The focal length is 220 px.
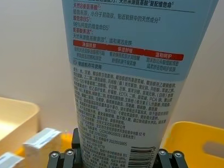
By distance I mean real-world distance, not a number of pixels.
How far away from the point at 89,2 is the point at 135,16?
0.065 ft

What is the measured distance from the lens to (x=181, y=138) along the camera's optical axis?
1.395 feet

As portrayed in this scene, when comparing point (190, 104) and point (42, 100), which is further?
point (42, 100)

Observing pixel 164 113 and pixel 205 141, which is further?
pixel 205 141

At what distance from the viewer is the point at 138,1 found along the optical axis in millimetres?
86

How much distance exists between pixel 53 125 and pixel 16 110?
10.6cm

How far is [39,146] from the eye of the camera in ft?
1.094

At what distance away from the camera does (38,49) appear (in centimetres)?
49.6

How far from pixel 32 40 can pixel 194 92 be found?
1.204ft

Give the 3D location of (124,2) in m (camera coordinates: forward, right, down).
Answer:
(0.087, 0.005, -0.032)

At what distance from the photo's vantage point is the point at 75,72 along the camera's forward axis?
0.111 metres

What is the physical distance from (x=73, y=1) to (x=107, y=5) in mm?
15

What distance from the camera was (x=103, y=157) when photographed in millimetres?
130

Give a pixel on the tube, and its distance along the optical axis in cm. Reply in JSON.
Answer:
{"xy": [127, 71], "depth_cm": 10.2}

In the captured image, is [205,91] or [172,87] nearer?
[172,87]

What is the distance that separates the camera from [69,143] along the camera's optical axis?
41.3cm

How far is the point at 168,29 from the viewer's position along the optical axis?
0.088 meters

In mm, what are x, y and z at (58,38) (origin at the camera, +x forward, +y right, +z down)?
(471, -117, -99)
